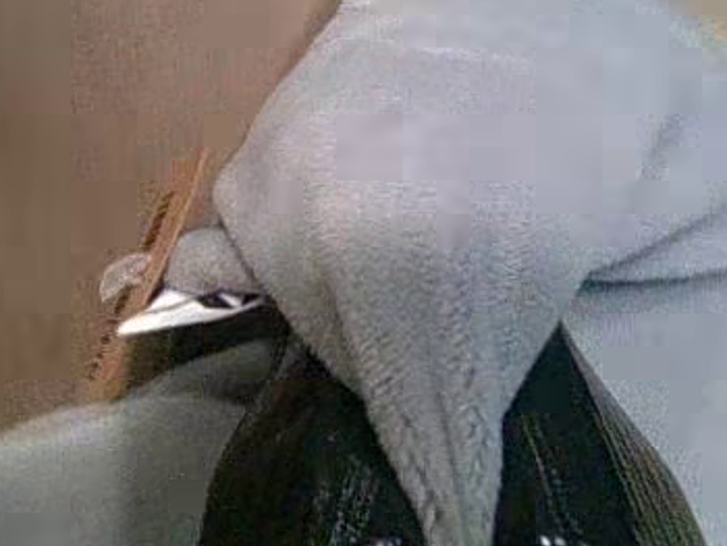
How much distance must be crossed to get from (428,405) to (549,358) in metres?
0.013

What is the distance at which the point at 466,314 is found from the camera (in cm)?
6.4

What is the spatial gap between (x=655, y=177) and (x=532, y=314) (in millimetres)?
45

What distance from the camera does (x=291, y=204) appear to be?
0.077 metres

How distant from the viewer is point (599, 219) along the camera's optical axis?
3.33 inches

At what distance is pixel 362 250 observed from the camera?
66mm

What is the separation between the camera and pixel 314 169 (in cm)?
7.8

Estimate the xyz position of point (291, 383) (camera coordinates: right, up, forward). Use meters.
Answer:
(-0.006, -0.009, 0.069)

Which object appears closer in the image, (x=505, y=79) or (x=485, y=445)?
(x=485, y=445)

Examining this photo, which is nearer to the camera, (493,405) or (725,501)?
(493,405)

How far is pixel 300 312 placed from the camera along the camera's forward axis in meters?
0.071

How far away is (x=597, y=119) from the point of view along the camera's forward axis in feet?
0.320

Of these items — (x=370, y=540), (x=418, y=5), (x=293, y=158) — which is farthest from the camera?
(x=418, y=5)

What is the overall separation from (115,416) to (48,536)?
0.013 meters

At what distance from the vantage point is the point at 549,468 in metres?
0.066

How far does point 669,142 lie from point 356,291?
0.200 ft

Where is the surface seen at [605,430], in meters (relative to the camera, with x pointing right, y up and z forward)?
(0.019, -0.012, 0.068)

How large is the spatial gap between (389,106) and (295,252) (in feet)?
0.071

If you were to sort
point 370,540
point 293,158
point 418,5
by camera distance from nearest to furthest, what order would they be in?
1. point 370,540
2. point 293,158
3. point 418,5

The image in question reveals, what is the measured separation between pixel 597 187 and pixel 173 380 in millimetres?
55

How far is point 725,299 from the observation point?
0.113m

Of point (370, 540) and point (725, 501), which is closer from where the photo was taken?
point (370, 540)

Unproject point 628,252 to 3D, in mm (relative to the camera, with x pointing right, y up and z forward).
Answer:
(30, 2, 97)
